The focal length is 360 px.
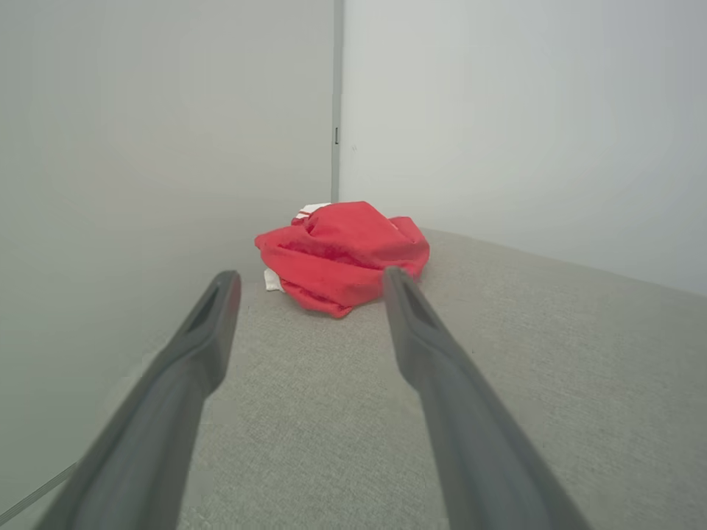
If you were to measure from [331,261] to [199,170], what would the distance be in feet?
1.02

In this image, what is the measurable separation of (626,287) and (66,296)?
2.257ft

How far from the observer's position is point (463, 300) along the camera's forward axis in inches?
15.42

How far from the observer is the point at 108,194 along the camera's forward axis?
17.25 inches

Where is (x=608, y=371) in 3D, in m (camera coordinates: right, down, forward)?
(0.210, 0.088, 0.306)

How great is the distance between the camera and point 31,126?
34.9cm

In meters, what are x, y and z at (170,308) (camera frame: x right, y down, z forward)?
(-0.299, 0.071, 0.570)

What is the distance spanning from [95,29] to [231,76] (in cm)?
20.0

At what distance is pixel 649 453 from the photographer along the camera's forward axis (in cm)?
24.4

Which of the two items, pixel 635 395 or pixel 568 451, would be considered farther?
pixel 635 395

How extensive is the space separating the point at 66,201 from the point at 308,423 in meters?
0.39

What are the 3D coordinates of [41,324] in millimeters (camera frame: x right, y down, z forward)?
(-387, 76, 415)

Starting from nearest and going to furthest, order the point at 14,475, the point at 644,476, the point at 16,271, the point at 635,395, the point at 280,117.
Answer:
the point at 644,476
the point at 635,395
the point at 16,271
the point at 14,475
the point at 280,117

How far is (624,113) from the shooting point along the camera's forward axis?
0.56 meters

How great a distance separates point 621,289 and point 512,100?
37.3 cm

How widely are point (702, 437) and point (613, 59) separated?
0.54m

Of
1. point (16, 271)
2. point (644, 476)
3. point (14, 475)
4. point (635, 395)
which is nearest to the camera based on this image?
point (644, 476)

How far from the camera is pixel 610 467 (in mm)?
236

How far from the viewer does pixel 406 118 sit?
0.73m

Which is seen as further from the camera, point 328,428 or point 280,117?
point 280,117

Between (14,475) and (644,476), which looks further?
(14,475)

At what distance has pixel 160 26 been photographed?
43.0 centimetres

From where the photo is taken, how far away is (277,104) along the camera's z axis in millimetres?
634
